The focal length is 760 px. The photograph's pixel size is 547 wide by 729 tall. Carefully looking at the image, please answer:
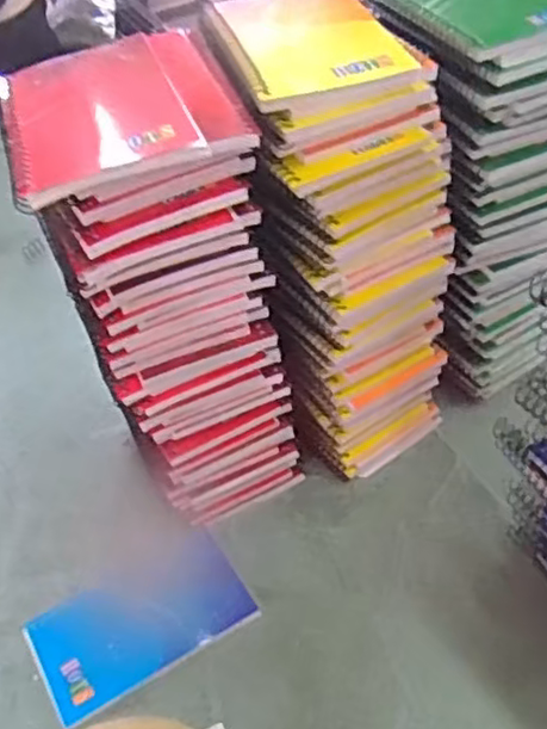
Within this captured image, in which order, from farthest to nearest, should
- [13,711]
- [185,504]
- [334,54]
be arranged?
1. [185,504]
2. [13,711]
3. [334,54]

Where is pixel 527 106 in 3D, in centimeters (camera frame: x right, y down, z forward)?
(13.7, -13.9, 41.2)

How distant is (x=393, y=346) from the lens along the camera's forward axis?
506 mm

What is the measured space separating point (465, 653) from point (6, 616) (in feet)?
0.981

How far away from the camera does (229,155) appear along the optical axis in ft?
1.244

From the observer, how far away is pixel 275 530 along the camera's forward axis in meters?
0.525

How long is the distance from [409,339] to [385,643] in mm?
198

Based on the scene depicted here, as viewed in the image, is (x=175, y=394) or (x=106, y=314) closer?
(x=106, y=314)

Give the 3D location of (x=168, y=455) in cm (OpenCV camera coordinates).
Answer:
(-6.6, 5.8, 48.7)

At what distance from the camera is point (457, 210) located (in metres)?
0.464

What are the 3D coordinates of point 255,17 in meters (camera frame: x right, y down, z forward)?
(-0.009, -0.197, 0.450)

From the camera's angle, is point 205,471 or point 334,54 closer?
point 334,54

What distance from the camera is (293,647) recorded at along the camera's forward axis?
1.515ft

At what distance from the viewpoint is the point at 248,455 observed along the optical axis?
20.31 inches

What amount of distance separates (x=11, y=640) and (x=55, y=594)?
0.128 ft

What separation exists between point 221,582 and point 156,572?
0.049 metres

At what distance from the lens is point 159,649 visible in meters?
0.469

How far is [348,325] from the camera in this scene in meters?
0.461

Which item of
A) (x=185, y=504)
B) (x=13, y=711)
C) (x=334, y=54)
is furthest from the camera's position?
(x=185, y=504)

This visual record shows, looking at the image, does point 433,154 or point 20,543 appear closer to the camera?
point 433,154

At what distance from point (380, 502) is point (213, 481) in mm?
119

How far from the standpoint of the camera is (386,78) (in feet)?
1.252

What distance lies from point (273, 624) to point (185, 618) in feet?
0.187
